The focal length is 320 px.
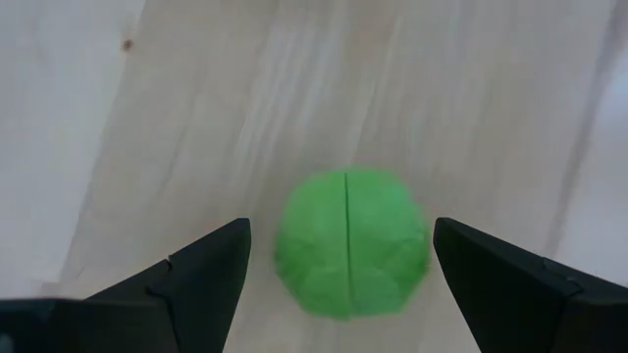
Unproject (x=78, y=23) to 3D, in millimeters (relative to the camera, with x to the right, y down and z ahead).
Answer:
(-87, -57, 115)

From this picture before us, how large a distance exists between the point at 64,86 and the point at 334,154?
103mm

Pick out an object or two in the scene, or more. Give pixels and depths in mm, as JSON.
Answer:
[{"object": "lime-green fruit", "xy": [350, 243], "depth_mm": 90}]

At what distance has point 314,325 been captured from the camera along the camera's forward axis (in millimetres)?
128

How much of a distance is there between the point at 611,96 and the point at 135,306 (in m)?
0.19

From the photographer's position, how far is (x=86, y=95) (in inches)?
4.57

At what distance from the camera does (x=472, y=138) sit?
0.13 metres

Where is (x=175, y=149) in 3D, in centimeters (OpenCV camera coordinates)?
(-5.4, -1.1, 12.0)

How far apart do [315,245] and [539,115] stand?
11.8 cm

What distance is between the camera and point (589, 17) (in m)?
0.14

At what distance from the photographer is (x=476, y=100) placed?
134 mm

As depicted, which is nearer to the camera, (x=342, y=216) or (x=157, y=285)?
(x=157, y=285)

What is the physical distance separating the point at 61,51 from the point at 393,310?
0.480 ft

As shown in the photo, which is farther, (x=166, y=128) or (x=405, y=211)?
(x=166, y=128)

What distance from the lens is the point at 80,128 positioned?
0.381 feet

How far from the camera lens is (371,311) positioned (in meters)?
0.09

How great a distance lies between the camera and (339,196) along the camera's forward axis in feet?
0.32
